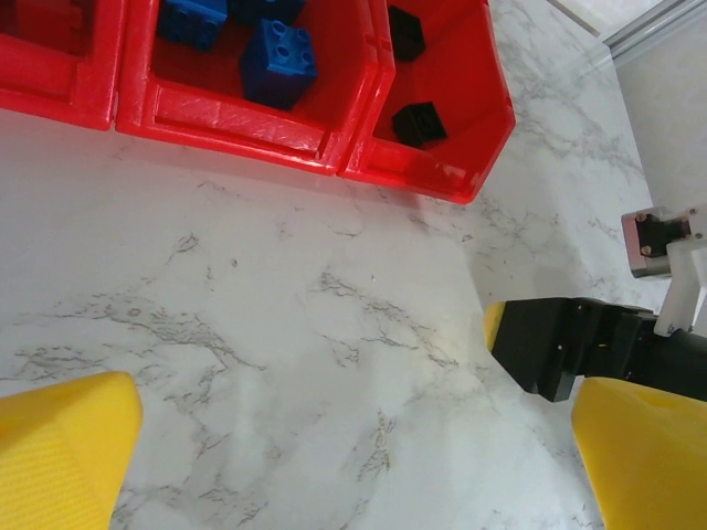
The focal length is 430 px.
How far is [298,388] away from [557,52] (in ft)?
1.881

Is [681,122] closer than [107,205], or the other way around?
[107,205]

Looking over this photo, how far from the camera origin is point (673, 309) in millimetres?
229

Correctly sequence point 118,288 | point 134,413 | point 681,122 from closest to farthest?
point 134,413
point 118,288
point 681,122

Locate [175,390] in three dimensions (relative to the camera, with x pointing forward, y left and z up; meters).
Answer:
(0.208, 0.085, -0.061)

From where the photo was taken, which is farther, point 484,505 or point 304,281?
point 484,505

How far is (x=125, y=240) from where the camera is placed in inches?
8.39

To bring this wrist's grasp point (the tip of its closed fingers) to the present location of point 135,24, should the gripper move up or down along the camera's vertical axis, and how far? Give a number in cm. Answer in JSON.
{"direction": "up", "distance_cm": 12.8}

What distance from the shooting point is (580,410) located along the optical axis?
0.303 ft

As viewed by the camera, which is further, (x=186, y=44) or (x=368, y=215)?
(x=368, y=215)

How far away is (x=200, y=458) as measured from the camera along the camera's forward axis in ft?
0.673

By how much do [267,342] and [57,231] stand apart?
11.5 cm

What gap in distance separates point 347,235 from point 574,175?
0.352 m

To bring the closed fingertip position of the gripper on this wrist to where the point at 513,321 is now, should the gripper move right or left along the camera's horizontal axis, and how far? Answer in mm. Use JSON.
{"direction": "right", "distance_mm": 99}

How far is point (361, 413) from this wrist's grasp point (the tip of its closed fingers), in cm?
17.7

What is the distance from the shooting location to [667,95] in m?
0.671

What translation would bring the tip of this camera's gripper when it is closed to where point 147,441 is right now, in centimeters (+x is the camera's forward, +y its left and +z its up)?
(10.0, 9.4, -5.1)

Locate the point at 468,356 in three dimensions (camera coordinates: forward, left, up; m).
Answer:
(0.325, -0.088, -0.070)

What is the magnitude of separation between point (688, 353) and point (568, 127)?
1.291 feet

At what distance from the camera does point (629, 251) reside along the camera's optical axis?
0.255 m

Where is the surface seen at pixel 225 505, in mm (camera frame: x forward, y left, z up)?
(206, 61, -116)

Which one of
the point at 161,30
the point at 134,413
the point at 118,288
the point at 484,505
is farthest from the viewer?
the point at 484,505

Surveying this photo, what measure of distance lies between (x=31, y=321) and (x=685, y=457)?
8.73 inches

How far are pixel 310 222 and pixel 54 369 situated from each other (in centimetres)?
15.6

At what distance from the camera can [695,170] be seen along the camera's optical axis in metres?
0.626

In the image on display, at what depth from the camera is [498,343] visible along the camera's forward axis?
274mm

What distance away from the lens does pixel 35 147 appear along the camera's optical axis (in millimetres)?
202
